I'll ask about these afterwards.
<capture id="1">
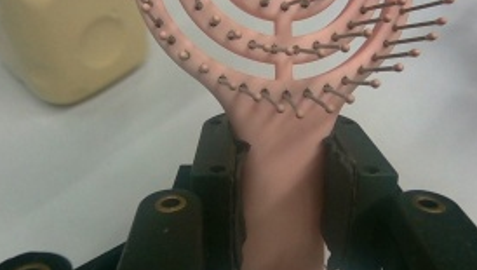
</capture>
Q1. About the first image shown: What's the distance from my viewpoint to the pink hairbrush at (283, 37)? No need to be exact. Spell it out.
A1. eight centimetres

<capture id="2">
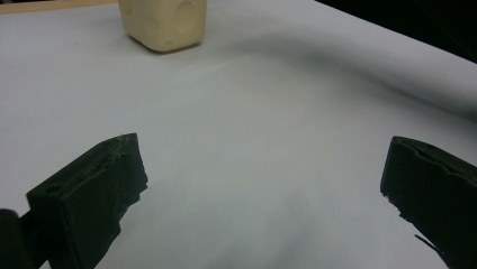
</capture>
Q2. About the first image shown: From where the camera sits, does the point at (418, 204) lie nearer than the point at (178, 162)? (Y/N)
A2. Y

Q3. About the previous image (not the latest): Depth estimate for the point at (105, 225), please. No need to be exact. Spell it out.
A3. twenty centimetres

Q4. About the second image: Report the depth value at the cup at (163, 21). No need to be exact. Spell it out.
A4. twenty-six centimetres

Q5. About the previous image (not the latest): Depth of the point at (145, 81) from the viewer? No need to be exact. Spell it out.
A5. twenty-six centimetres

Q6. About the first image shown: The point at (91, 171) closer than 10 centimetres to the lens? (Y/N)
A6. N

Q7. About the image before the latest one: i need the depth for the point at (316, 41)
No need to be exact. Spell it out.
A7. eight centimetres

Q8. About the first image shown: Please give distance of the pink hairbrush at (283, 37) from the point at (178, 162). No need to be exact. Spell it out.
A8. sixteen centimetres

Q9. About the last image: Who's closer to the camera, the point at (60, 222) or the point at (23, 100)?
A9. the point at (60, 222)

